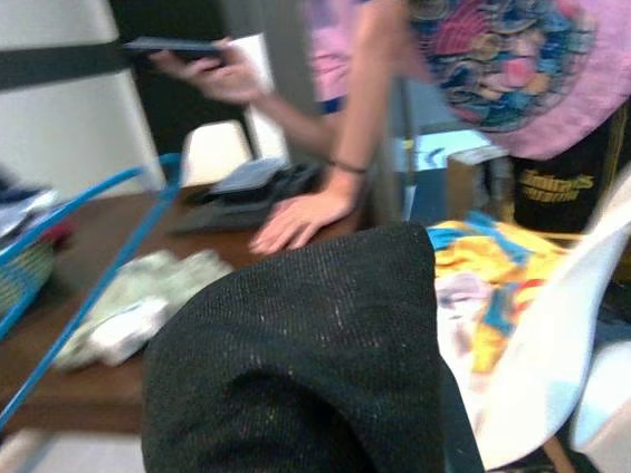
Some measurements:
pixel <203, 66> distance to camera: 71.1 cm.
farther from camera (pixel <281, 310> vs pixel <331, 179>): Pixel <331, 179>.
pixel <603, 107> distance from viewpoint: 65.6 cm.
camera-to-pixel <322, 194> distance: 73.6 cm.
lens-to-pixel <588, 99> distance: 65.5 cm.
